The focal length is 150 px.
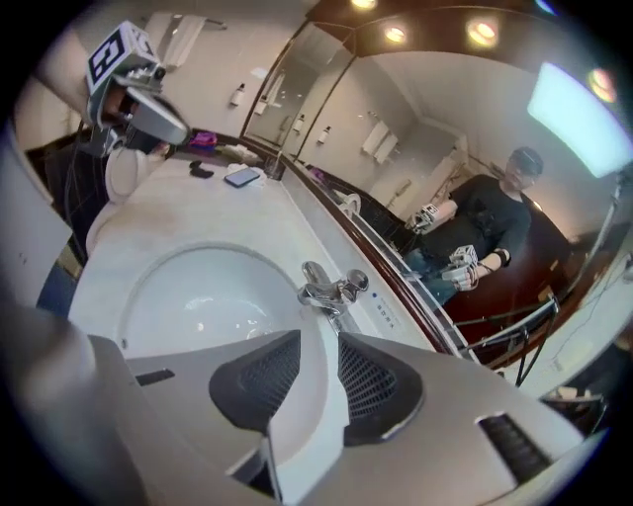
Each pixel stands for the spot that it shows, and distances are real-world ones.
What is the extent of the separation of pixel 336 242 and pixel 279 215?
233mm

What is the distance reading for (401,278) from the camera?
301mm

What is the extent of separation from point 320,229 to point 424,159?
169.5cm

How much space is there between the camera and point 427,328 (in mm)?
239

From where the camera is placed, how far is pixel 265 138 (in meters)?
1.04

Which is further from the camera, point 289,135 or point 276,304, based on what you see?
point 289,135

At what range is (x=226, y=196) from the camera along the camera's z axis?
1.435 feet

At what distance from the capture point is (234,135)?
0.79 metres

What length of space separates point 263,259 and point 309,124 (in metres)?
1.30

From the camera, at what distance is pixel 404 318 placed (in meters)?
0.28

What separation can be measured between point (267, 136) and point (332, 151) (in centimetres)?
61.1

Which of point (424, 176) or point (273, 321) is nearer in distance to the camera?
point (273, 321)

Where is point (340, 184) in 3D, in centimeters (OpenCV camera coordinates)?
(23.0, -82.6, 153.7)

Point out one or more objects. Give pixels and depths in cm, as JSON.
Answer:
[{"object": "faucet", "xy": [331, 290], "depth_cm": 27.6}]

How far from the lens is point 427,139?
3.820 ft

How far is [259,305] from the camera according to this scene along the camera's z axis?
26.1 centimetres

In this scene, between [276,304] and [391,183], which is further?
[391,183]

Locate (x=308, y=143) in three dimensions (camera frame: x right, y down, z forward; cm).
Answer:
(-10.4, -99.7, 109.3)
